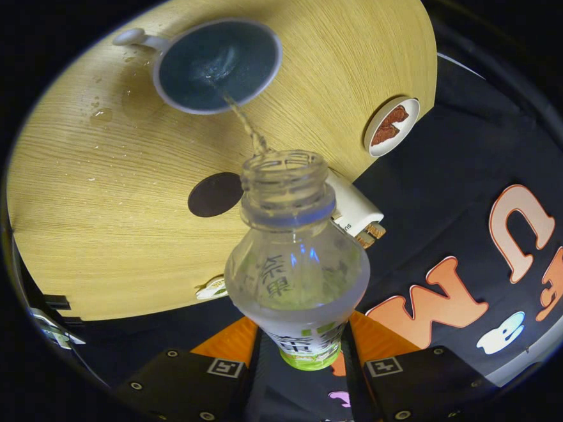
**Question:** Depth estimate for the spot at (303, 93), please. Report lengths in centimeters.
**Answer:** Approx. 25.3 centimeters.

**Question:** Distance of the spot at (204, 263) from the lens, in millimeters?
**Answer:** Approx. 467 millimeters.

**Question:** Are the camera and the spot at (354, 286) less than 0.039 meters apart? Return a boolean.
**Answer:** False

